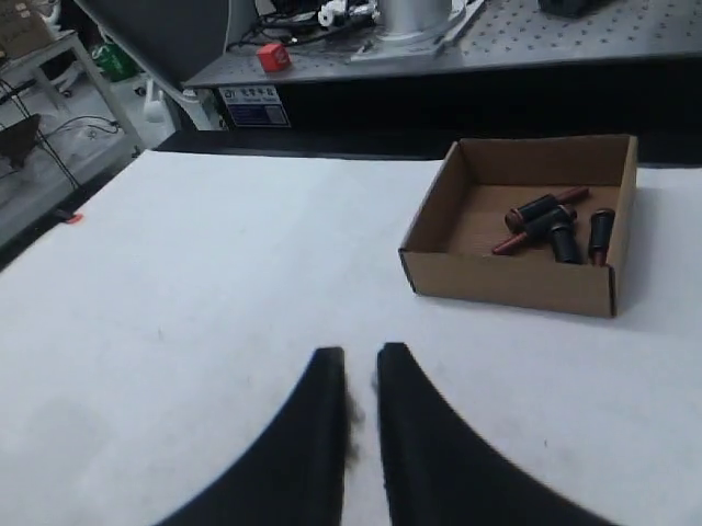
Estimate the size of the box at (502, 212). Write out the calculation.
True size ≈ 15.1 cm
Opposite edges: (423, 203), (628, 228)
Size in the image = sqrt((628 - 423)^2 + (228 - 203)^2) = 207 px
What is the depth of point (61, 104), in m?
2.378
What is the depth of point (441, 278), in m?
0.400
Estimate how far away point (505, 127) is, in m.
0.589
